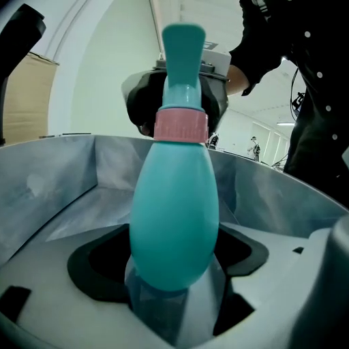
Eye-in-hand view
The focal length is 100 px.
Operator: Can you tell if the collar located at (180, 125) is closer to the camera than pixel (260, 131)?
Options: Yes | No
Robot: Yes
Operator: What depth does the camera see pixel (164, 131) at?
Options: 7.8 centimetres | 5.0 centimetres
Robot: 7.8 centimetres
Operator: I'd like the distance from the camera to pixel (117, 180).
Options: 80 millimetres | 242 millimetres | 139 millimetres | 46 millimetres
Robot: 242 millimetres
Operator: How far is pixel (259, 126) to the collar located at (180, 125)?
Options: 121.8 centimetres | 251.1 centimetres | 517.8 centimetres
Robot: 517.8 centimetres
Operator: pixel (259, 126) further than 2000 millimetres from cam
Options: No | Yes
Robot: Yes
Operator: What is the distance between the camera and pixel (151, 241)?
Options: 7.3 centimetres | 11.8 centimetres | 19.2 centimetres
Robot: 7.3 centimetres
